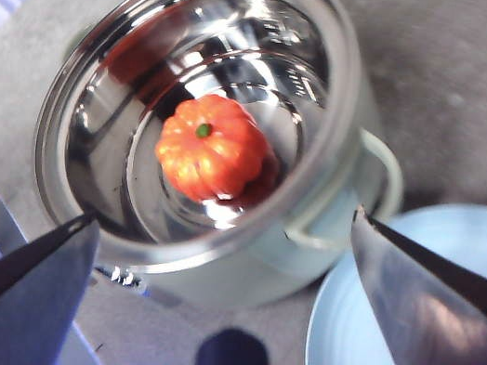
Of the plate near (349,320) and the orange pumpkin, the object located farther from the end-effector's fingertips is the plate.
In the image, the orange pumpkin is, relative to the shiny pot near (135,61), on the right.
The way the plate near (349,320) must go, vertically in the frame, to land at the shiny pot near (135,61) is up.
